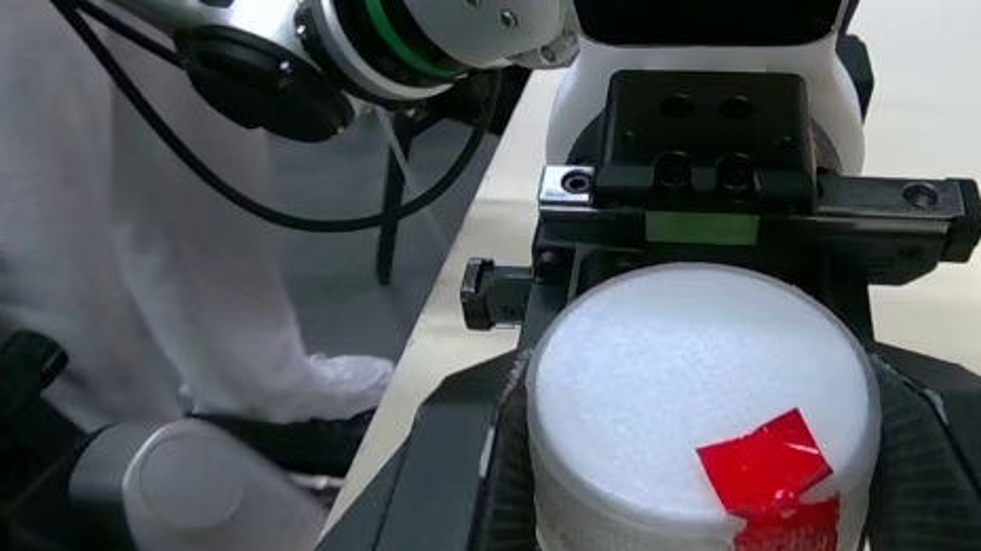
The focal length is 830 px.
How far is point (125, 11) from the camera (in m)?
0.285
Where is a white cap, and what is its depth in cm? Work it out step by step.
Pixel: (671, 362)
Endpoints: (532, 454), (874, 454)
Span in the image = 874 - 532 = 342 px
Real span ≈ 3.4 cm
Distance from the camera = focal length · real span / span in the image = 830 · 3.4 / 342 = 8.3 cm
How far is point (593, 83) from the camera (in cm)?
13.8
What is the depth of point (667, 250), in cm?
13.3
